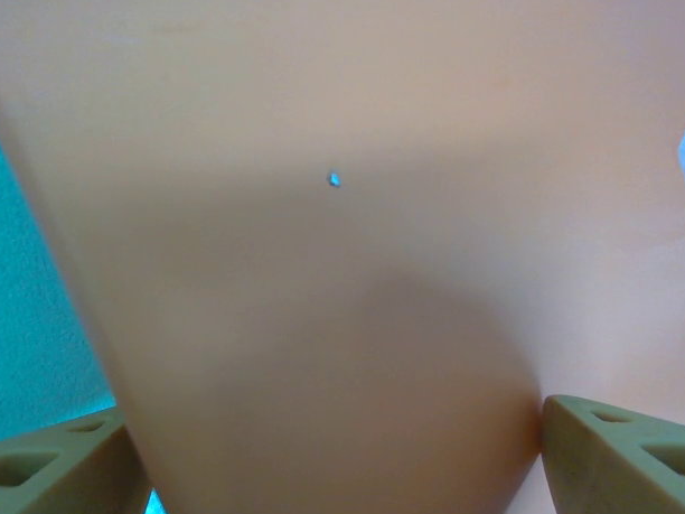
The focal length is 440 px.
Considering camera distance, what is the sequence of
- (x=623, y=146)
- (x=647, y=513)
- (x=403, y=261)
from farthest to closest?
(x=623, y=146) > (x=403, y=261) > (x=647, y=513)

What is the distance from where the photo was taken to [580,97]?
9.8 cm

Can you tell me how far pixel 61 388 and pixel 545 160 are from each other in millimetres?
122

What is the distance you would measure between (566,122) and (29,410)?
138 mm

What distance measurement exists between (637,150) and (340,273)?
0.08 metres

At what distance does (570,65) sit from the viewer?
0.10 metres

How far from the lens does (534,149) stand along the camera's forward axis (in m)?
0.09

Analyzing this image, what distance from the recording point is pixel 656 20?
0.338 ft

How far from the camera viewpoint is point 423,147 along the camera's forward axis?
0.08 meters

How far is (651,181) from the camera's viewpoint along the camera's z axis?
0.11 m

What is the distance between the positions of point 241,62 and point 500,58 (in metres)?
0.05

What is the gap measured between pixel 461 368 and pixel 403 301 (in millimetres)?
19

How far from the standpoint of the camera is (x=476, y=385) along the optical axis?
9.0 centimetres

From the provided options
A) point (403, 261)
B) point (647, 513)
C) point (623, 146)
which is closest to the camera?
point (647, 513)

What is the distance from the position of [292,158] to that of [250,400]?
0.04 meters

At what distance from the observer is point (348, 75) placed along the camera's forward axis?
0.257ft

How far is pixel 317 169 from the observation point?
77 millimetres

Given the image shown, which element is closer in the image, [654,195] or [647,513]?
[647,513]

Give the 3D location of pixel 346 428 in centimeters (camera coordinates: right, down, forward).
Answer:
(0.1, 3.2, 8.2)

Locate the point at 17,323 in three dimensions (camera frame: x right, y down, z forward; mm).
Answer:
(-73, 15, 96)

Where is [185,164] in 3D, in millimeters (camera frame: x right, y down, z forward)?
(-25, -14, 68)

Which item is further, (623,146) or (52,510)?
(623,146)

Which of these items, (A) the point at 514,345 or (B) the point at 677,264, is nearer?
(A) the point at 514,345
